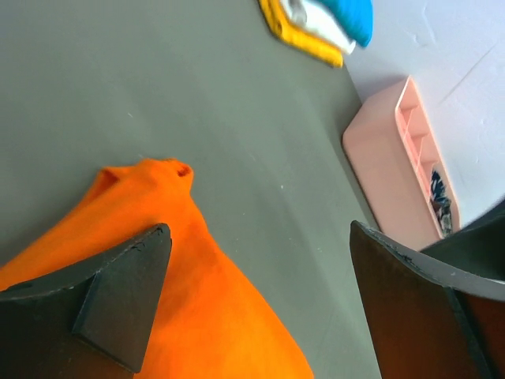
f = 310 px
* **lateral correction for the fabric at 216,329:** left
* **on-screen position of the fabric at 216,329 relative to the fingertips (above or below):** below
